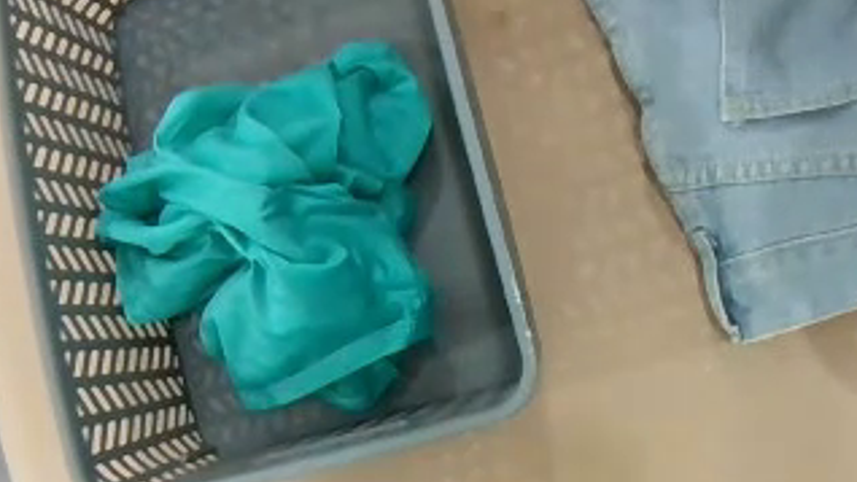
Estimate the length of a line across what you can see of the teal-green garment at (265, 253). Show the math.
True size ≈ 16.1 cm
Opposite edges: (265, 84), (265, 407)
Size in pixels = 407 - 84 = 323 px
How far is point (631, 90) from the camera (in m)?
0.491
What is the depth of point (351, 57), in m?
0.482
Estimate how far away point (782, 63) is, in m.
0.480
